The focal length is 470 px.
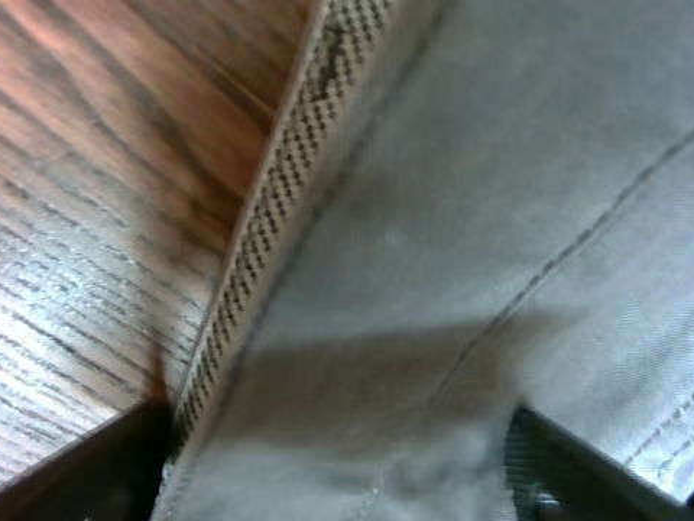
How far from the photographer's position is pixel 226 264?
8.4 cm

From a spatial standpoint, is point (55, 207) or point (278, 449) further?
point (278, 449)

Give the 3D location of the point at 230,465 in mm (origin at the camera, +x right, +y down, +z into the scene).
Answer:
(-25, 43, 99)

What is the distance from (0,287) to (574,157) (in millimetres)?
106

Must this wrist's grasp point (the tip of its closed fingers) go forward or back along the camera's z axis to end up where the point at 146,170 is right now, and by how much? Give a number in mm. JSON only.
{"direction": "back", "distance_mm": 18}

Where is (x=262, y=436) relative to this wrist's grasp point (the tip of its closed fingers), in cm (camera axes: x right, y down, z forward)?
(-1.5, 0.3, 0.2)

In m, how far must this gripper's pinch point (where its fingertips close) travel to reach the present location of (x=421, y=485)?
0.032

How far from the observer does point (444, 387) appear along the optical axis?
10.1cm

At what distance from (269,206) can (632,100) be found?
0.068 m

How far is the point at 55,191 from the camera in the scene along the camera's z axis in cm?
7.6

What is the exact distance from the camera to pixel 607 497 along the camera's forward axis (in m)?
0.062

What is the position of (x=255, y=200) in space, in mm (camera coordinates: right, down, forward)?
(-16, -10, 80)

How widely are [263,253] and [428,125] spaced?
3.6 centimetres

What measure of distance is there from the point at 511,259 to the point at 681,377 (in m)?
0.058

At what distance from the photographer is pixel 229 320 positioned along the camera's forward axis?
0.086 meters

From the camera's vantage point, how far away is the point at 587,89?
0.271ft

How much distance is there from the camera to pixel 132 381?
91 millimetres

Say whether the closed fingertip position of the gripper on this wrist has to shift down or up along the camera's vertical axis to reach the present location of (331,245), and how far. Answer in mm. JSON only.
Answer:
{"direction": "up", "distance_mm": 37}

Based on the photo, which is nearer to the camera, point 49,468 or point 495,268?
point 49,468

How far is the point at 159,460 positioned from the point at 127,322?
0.028 m

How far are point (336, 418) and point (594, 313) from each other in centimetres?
5.9

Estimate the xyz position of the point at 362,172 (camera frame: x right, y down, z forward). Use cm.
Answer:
(0.3, -1.5, 8.1)

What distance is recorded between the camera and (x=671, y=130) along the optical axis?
8.8 centimetres

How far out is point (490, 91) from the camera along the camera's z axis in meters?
0.080
